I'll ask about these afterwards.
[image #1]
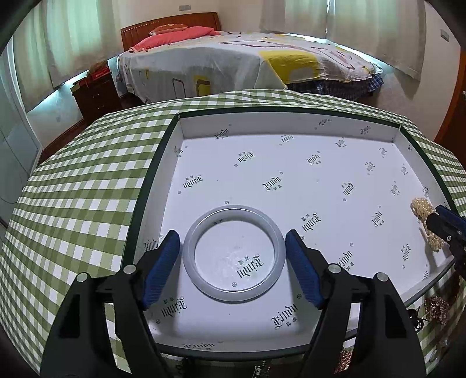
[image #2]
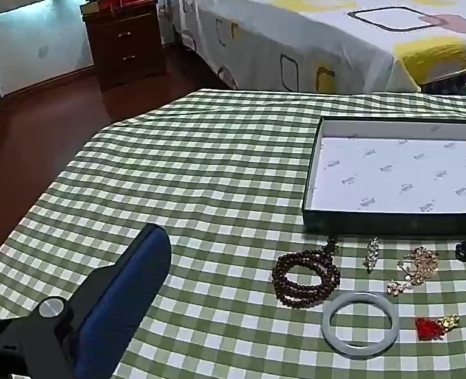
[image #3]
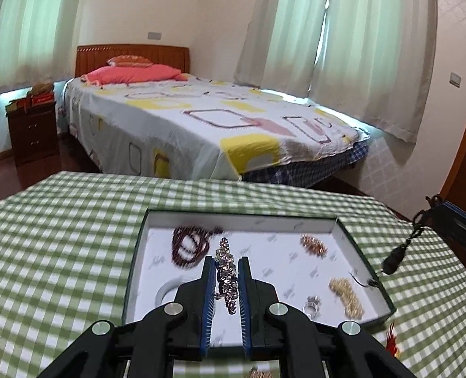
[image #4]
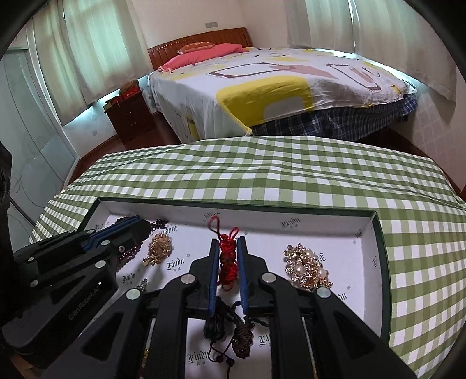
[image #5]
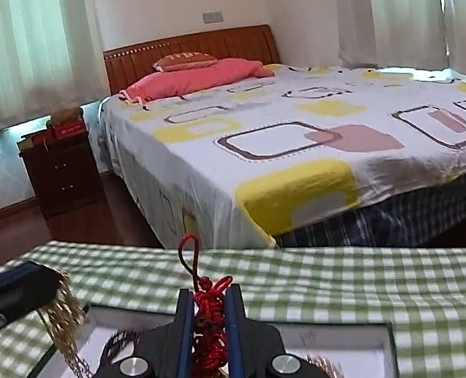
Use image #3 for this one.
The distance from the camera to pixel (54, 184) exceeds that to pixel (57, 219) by 113 mm.
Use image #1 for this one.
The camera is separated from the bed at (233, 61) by 347 mm.
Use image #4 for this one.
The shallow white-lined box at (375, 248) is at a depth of 101 mm.
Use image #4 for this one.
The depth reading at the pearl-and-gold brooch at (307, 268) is 122 mm.
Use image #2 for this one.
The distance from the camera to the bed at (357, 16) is 853 mm.
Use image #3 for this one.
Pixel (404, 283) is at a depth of 311 mm.
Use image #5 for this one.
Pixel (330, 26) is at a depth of 2082 mm.
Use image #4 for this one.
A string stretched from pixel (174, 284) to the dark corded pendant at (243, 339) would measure 76 mm.
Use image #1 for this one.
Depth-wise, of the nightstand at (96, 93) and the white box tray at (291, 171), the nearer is the white box tray.
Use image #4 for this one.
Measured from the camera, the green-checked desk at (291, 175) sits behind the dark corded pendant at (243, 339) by 99 mm.
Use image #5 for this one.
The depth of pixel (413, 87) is 1250 mm.
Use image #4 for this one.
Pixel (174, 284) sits 70 mm from the camera.
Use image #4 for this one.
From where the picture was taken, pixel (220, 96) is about 280 mm away.
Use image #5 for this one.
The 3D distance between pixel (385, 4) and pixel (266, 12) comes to 1382 mm.
